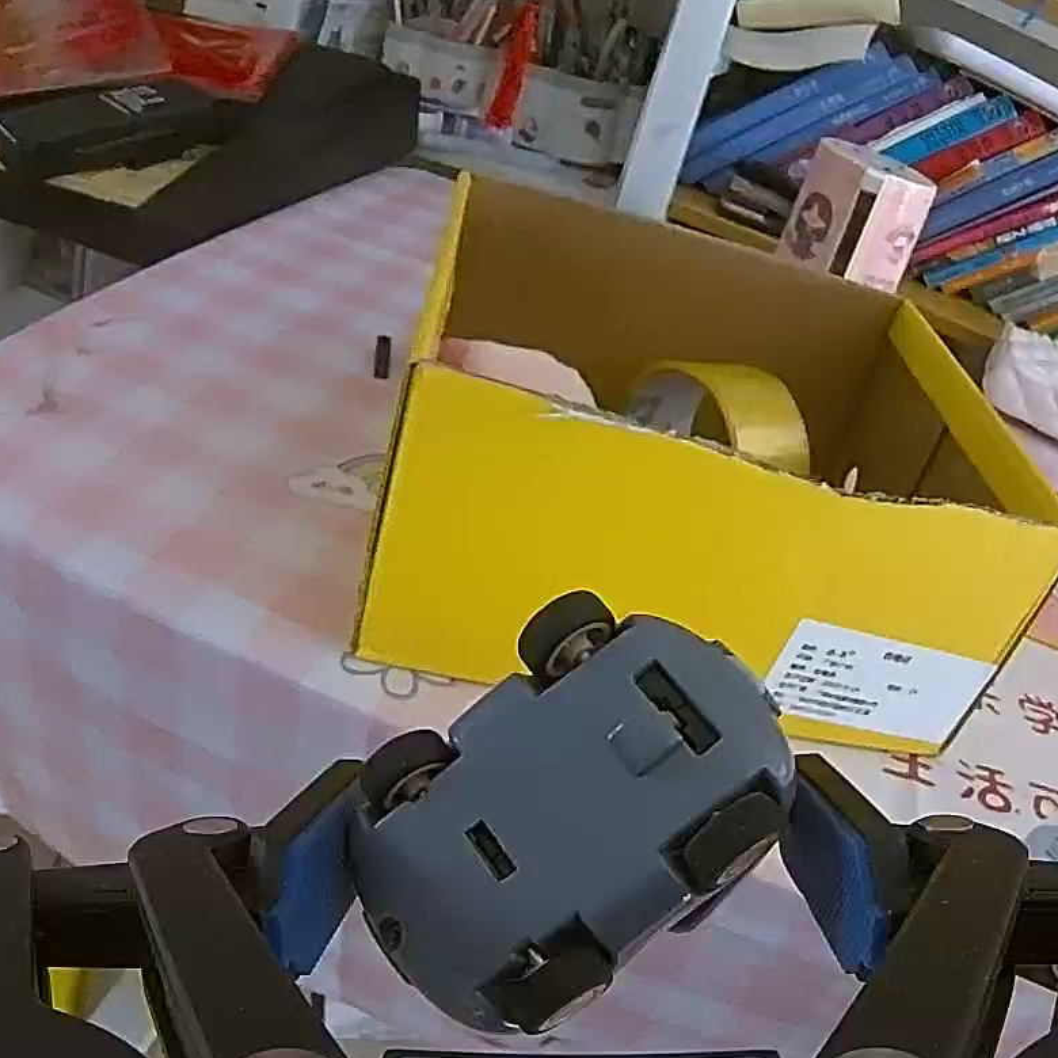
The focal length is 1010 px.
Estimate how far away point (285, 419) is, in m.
0.470
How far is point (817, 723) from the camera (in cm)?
38.5
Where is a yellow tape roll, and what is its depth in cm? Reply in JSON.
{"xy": [735, 408], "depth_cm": 42.6}
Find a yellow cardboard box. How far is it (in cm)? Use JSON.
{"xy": [879, 604], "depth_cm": 35.1}
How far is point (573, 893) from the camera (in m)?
0.116
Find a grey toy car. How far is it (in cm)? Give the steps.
Position in the image: (578, 818)
Endpoints: (389, 960), (738, 662)
Span in pixels = √((738 − 389)² + (960 − 662)²) = 459 px
Actual span ≈ 5.9 cm
Depth = focal length × actual span ÷ span in pixels = 1010 × 5.9 ÷ 459 = 13.0 cm
